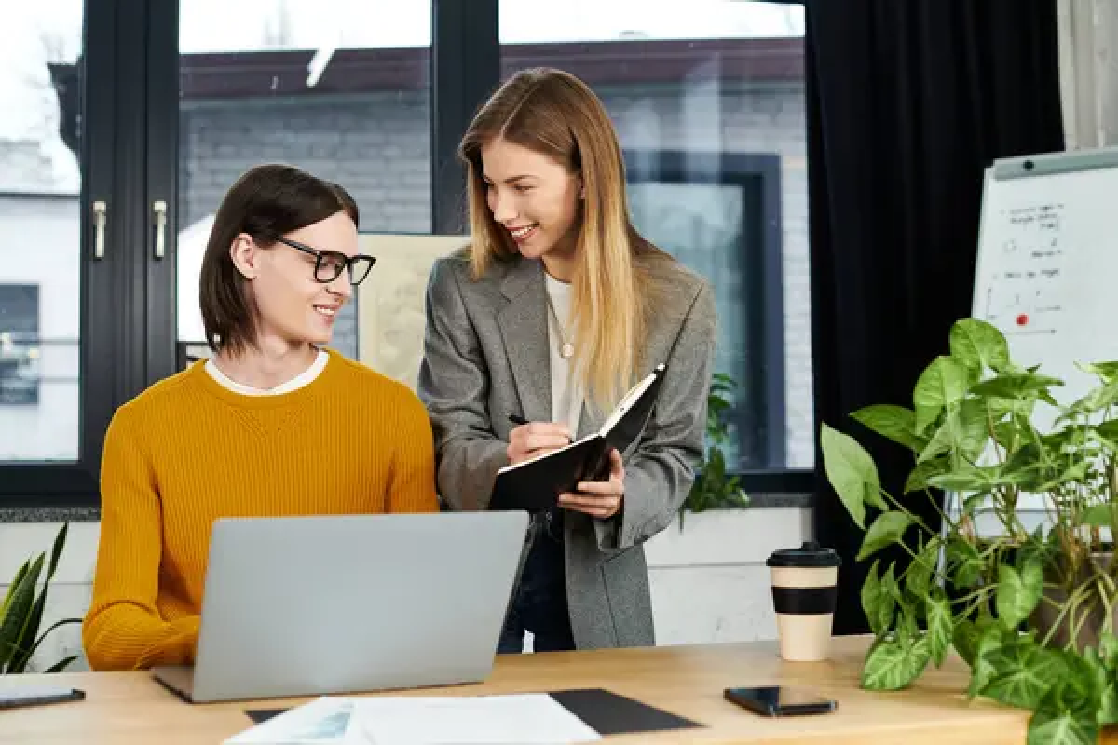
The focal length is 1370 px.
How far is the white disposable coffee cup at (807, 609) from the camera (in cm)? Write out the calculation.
Edges: (802, 544), (819, 661)
True size across the line of sight ≈ 13.8 cm
Apparent size = √((819 − 802)² + (661 − 544)²) = 118 px
Distance = focal length × true size / apparent size = 1370 × 13.8 / 118 = 160.2 cm
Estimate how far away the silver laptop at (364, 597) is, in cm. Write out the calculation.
Edges: (152, 671), (494, 660)
True size across the line of sight ≈ 31.9 cm
Apparent size = √((494 − 152)² + (671 − 660)²) = 342 px
Distance = focal length × true size / apparent size = 1370 × 31.9 / 342 = 127.8 cm
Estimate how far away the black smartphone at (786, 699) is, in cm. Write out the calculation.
Edges: (727, 701), (836, 701)
True size across the line of sight ≈ 10.2 cm
Apparent size = 836 − 727 = 109 px
Distance = focal length × true size / apparent size = 1370 × 10.2 / 109 = 128.2 cm
